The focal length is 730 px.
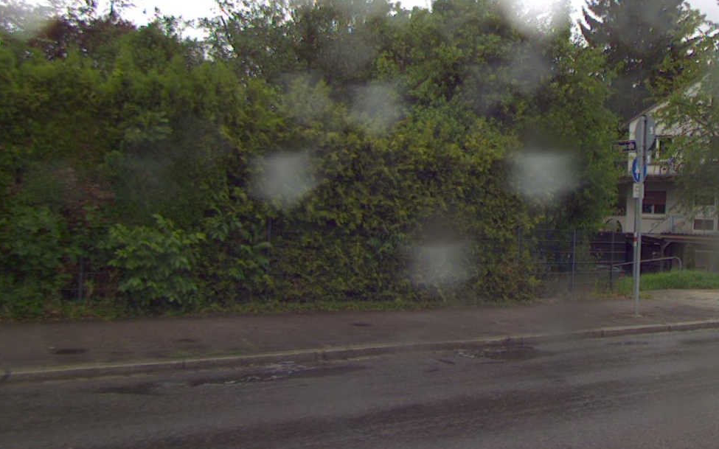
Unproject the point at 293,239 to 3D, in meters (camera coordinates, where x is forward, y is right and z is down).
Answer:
(11.12, -0.98, 0.23)

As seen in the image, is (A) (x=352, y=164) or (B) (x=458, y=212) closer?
(A) (x=352, y=164)

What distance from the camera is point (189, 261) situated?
34.2 ft

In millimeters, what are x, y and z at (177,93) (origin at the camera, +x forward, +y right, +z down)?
(9879, -2391, -1671)

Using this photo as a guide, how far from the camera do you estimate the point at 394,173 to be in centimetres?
1182

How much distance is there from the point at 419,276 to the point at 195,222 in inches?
148

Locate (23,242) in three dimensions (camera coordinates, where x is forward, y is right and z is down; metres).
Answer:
(9.37, -4.11, 0.21)

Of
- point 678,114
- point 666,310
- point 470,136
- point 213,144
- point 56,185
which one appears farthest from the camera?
point 678,114

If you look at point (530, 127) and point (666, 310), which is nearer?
point (666, 310)

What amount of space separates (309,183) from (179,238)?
2051mm

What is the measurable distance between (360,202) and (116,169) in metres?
3.62

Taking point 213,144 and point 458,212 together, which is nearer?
point 213,144

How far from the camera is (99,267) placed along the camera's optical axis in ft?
32.9

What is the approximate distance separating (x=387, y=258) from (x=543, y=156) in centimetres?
478

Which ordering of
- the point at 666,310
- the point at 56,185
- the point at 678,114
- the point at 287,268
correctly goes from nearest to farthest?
the point at 56,185 → the point at 287,268 → the point at 666,310 → the point at 678,114

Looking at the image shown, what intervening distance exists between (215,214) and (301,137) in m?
1.69

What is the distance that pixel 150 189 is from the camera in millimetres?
10086

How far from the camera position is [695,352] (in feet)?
27.7

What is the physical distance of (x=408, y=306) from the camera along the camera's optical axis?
37.9 ft

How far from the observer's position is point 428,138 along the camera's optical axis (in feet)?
39.8

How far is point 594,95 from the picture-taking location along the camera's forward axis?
49.5 feet

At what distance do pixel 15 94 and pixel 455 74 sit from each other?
9080 mm

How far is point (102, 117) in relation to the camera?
9675 mm
